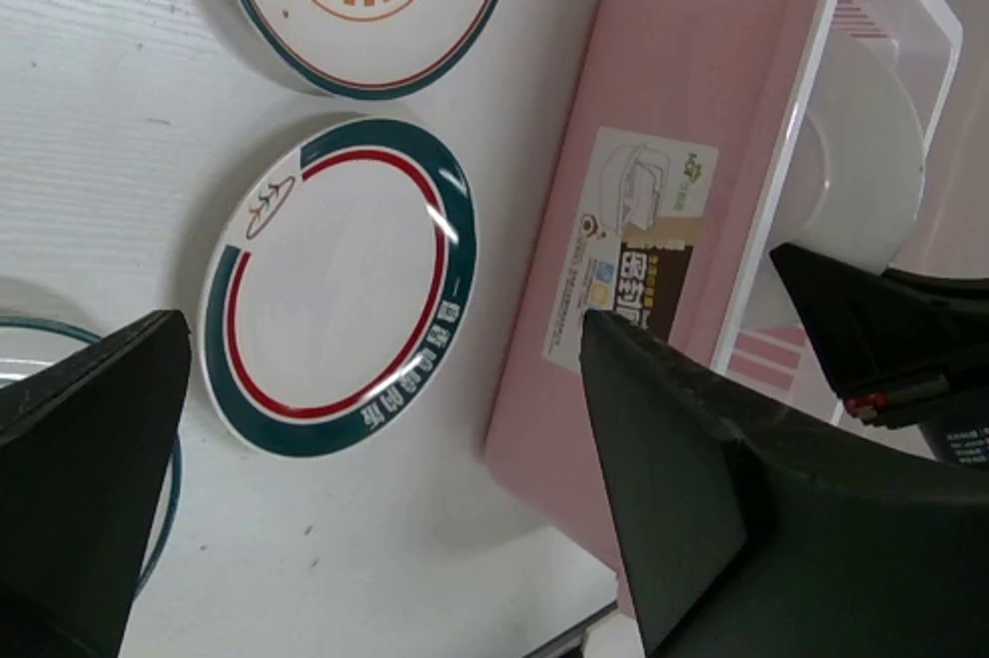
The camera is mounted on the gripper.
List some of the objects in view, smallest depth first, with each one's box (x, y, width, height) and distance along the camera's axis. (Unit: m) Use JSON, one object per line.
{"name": "white plate", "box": [198, 118, 278, 340], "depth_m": 0.398}
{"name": "white plate", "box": [745, 32, 180, 296], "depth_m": 0.399}

